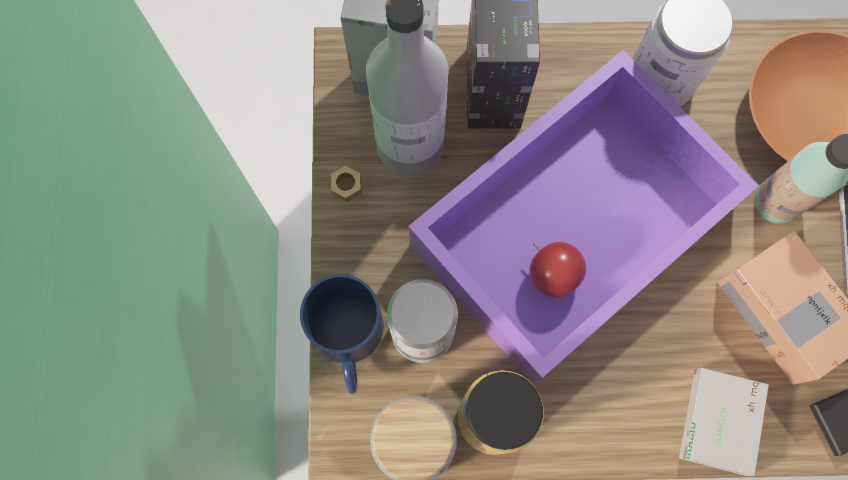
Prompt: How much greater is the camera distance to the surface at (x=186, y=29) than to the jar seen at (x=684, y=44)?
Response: 119.6 cm

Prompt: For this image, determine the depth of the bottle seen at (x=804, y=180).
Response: 84.1 cm

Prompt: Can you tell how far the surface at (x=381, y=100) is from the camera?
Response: 78.5 cm

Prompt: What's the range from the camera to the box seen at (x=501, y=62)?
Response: 81.5 cm

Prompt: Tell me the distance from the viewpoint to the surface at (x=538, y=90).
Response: 98.9 cm

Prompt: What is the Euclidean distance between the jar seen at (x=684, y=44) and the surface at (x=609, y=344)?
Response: 31.7 cm

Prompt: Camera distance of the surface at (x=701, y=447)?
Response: 86.5 cm

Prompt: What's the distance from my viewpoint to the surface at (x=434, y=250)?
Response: 86.5 cm

